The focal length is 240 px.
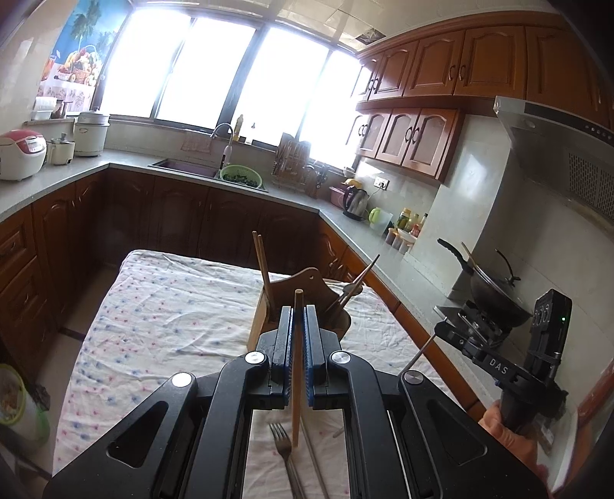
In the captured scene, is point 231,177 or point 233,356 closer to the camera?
point 233,356

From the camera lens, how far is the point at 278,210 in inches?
58.15

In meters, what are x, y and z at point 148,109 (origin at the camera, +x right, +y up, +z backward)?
(-1.296, 1.257, -1.505)

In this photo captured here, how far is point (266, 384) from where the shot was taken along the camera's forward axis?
0.226 ft

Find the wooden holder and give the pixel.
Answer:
(307, 291)

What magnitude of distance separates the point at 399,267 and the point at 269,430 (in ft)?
3.033

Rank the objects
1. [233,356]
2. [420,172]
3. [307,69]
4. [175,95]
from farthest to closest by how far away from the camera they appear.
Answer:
[307,69], [175,95], [420,172], [233,356]

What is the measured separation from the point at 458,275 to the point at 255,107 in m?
1.959

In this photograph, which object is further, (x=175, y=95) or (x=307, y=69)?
(x=307, y=69)

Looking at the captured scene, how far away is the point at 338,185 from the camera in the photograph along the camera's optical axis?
6.619 ft

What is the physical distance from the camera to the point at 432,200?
51.05 inches

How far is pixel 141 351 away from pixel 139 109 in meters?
2.164

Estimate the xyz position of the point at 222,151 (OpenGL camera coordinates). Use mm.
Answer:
(-573, 795, -1690)

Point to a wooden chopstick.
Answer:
[296, 369]

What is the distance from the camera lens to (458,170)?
0.909 m

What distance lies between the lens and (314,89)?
1.794m

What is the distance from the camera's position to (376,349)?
52.6 centimetres

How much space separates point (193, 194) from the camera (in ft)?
4.257

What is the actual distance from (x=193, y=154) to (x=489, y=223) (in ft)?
6.449

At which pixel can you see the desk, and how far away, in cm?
[161, 307], 41.6 cm
